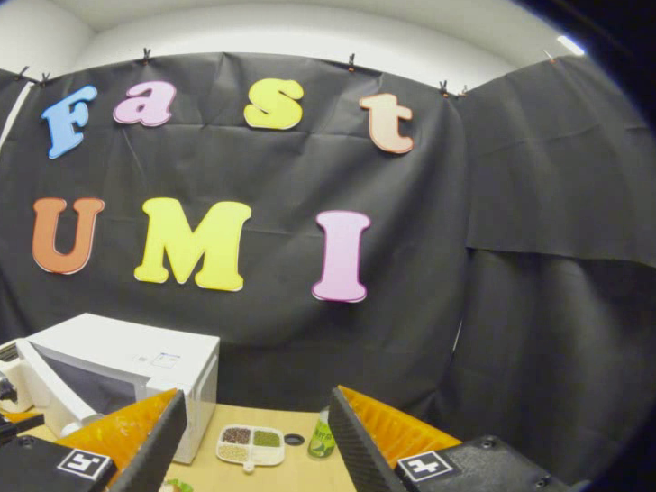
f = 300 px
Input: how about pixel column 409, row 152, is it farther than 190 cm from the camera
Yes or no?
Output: No.
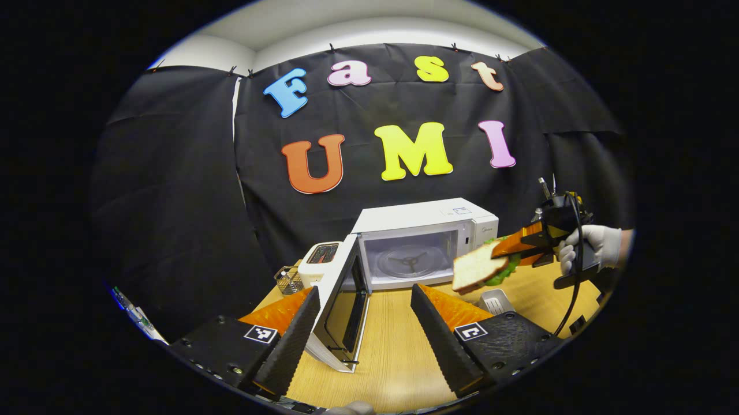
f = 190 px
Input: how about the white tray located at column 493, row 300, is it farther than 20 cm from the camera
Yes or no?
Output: Yes.
